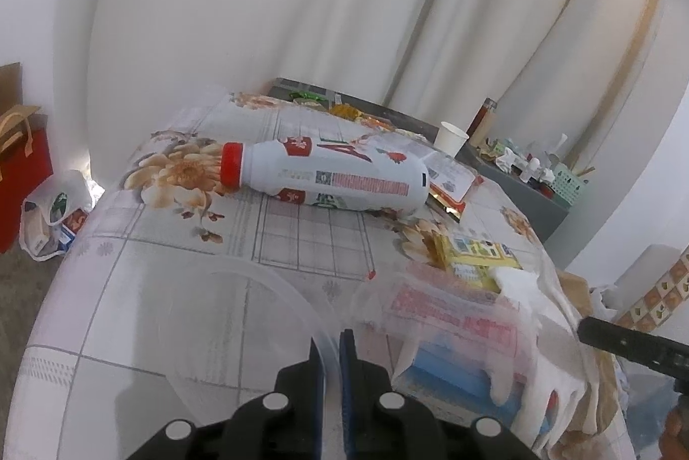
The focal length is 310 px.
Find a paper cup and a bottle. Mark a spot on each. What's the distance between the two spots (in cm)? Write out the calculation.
Paper cup: pixel (451, 138), depth ≈ 61.4 cm
Bottle: pixel (364, 174), depth ≈ 26.9 cm
Difference in the image plane ≈ 32.0 cm
Depth difference = 61.4 - 26.9 = 34.5 cm
Distance = sqrt(difference in the image plane^2 + depth difference^2) = sqrt(32.0^2 + 34.5^2) = 47.1 cm
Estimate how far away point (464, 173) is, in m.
0.43
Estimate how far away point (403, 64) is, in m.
0.80
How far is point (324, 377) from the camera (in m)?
0.10
